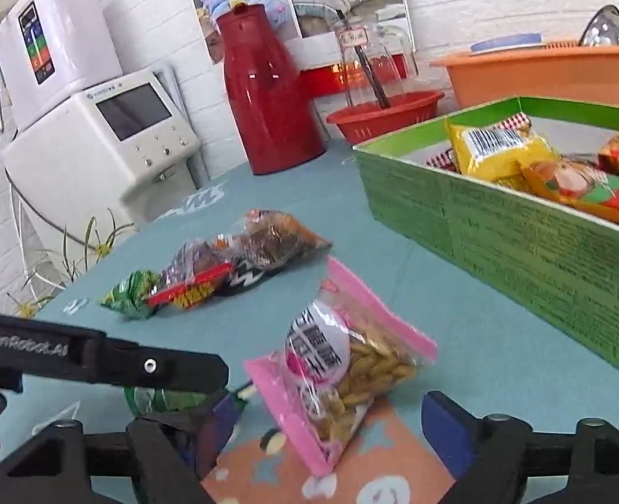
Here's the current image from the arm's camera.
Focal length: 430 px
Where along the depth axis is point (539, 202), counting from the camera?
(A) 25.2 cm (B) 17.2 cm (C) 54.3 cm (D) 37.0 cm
B
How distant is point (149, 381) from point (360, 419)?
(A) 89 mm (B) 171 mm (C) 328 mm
A
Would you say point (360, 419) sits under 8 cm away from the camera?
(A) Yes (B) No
B
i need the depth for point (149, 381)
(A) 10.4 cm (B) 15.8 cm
B
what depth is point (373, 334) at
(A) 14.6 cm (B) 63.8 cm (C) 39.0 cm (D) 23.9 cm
A
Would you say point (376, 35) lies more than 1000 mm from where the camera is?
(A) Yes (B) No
B
